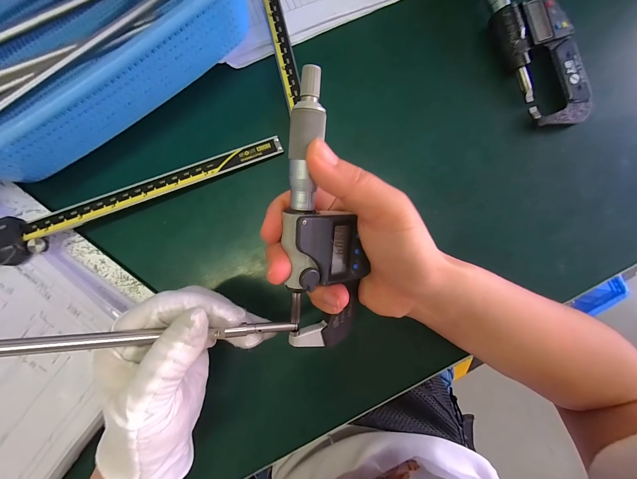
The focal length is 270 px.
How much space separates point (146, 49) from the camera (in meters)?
0.181

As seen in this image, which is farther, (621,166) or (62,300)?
(621,166)

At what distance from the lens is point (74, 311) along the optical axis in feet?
0.677

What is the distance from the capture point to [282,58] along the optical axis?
23.7 cm

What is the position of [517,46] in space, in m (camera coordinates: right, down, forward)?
(0.168, -0.163, 0.227)

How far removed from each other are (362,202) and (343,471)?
0.919 ft

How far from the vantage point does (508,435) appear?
0.674 meters

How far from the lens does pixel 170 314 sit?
146mm

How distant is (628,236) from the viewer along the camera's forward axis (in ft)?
0.772

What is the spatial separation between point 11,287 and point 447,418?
445 millimetres

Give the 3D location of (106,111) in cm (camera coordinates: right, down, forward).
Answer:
(-16.0, -9.7, 20.2)

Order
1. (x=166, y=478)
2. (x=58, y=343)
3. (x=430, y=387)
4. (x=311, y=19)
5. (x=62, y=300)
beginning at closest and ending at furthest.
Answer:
(x=58, y=343) < (x=166, y=478) < (x=62, y=300) < (x=311, y=19) < (x=430, y=387)

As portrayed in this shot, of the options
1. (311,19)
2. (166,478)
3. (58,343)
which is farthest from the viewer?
(311,19)

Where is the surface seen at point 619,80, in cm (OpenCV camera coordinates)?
(27.5, -14.5, 24.5)

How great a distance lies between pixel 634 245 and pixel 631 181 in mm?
59

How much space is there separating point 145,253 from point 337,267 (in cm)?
17.8

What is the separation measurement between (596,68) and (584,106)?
0.063m

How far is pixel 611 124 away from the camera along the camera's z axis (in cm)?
24.7

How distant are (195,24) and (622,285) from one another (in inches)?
44.80

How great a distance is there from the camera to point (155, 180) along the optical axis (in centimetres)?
22.3

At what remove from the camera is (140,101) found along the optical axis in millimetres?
215

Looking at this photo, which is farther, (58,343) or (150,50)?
(150,50)

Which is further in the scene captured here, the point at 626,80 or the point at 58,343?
the point at 626,80
